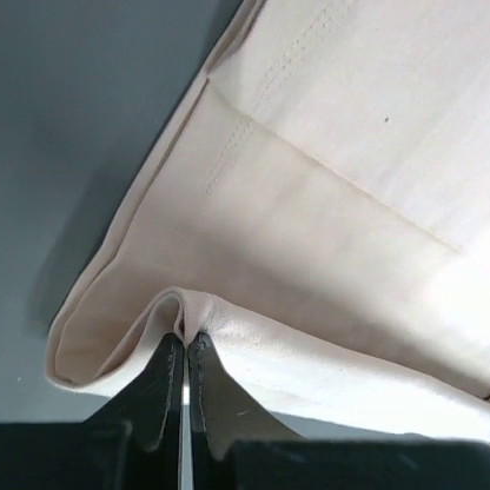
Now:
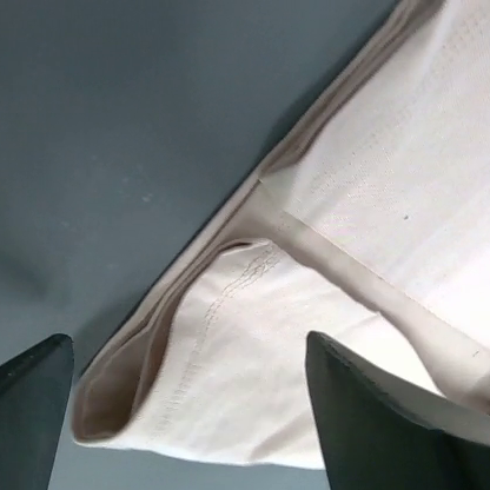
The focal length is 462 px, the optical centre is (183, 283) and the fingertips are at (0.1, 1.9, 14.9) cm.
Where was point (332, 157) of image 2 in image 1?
[283, 40]
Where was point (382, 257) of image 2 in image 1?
[367, 169]
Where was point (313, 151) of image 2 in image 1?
[258, 31]
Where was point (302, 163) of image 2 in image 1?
[249, 48]
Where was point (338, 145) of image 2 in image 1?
[286, 24]
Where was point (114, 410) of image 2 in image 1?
[96, 348]
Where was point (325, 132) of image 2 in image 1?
[267, 7]
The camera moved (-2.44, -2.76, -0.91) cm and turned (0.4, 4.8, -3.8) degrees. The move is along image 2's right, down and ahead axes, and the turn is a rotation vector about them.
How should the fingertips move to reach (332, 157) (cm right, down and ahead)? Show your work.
In image 1: (283, 40)
Lens distortion: small
Without the rotation = (283, 40) rotated by (-0.4, -4.8, 3.8) degrees = (258, 54)
Disparity in y = 54 − 157 = -103 px
Pixels from centre = 54 − 283 = -229 px
Depth = (focal length × move down − pixels from centre × move ahead) ÷ disparity = (462 × (-2.76) − (-229) × (-0.91)) ÷ (-103) = (-1275.12 − 208.39) ÷ (-103) = -1483.51 ÷ (-103) = 14.4 cm
Right of the camera = (x − centre x) × depth ÷ focal length = (332 − 183) × 14.4 ÷ 462 = 4.6 cm
Down from the camera = (y − centre y) × depth ÷ focal length = (157 − 283) × 14.4 ÷ 462 = -3.9 cm
Offset = (right, down, depth) − fingertips = (4.6, -3.9, 14.4) − (0.1, 1.9, 14.9) = (4.5, -5.8, -0.5) cm
Between the fingers? no
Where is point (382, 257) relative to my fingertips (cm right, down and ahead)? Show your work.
In image 1: (367, 169)
Lens distortion: small
Without the rotation = (367, 169) rotated by (-0.4, -4.8, 3.8) degrees = (330, 187)
Disparity in y = 187 − 257 = -70 px
Pixels from centre = 187 − 283 = -96 px
Depth = (focal length × move down − pixels from centre × move ahead) ÷ disparity = (462 × (-2.76) − (-96) × (-0.91)) ÷ (-70) = (-1275.12 − 87.36) ÷ (-70) = -1362.48 ÷ (-70) = 19.5 cm
Right of the camera = (x − centre x) × depth ÷ focal length = (382 − 183) × 19.5 ÷ 462 = 8.4 cm
Down from the camera = (y − centre y) × depth ÷ focal length = (257 − 283) × 19.5 ÷ 462 = -1.1 cm
Offset = (right, down, depth) − fingertips = (8.4, -1.1, 19.5) − (0.1, 1.9, 14.9) = (8.3, -3.0, 4.6) cm
Between the fingers? no
